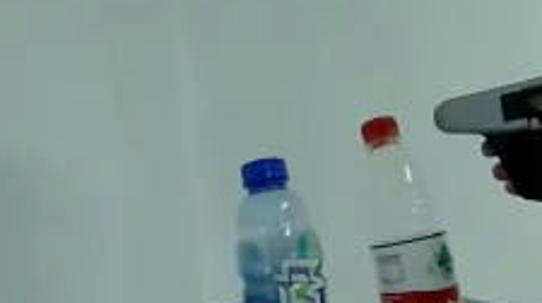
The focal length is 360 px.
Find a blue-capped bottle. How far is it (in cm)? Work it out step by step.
Position in the image: (280, 248)
Opposite edges: (236, 244), (315, 236)
Span in pixels = sqrt((315 - 236)**2 + (244 - 236)**2) = 79 px
True span ~ 6.1 cm
Depth = focal length * true span / span in pixels = 360 * 6.1 / 79 = 27.8 cm
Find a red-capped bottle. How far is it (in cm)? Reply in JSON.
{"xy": [410, 263], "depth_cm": 23.6}
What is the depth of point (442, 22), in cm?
75.7
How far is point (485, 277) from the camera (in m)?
0.588
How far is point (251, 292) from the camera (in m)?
0.257
